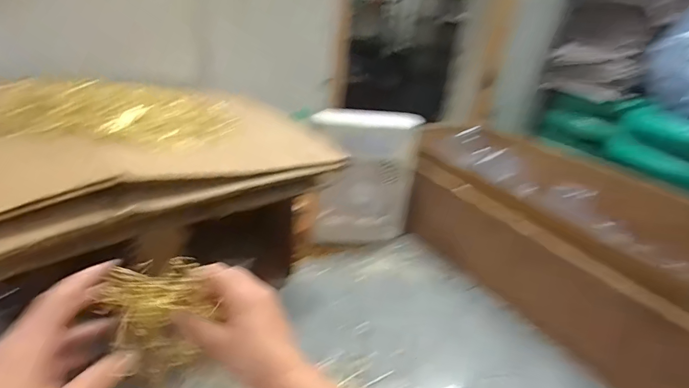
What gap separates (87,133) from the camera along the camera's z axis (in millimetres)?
463

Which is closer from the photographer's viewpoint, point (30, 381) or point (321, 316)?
point (30, 381)

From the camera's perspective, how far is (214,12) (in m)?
0.805

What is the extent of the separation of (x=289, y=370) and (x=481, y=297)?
1.579ft

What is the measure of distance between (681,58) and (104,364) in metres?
1.462

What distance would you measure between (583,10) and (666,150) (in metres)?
0.615

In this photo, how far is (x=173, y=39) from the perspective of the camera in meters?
0.749

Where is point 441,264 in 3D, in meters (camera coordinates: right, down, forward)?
(0.194, 0.141, 0.810)

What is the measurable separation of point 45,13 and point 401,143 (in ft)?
2.057

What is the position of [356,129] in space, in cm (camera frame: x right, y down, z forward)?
(2.3, -12.3, 77.0)

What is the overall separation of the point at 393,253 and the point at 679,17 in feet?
3.844

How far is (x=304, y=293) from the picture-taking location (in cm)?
66.4

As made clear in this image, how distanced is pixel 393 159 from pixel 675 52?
0.939 m

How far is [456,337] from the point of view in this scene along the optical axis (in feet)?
2.041

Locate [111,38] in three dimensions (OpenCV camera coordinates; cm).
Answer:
(-39.6, -26.5, 68.7)

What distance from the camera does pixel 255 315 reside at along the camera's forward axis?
1.122 feet

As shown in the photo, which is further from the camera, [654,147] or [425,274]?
[654,147]

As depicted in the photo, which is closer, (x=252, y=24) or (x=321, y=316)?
(x=321, y=316)

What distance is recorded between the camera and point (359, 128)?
77.0 centimetres

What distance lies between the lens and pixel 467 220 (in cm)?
82.5

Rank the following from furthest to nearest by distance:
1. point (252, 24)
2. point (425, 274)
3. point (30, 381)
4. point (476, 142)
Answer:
point (476, 142) > point (252, 24) > point (425, 274) > point (30, 381)

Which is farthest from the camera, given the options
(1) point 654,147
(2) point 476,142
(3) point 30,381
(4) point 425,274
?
(1) point 654,147

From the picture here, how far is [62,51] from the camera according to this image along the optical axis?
2.156 feet
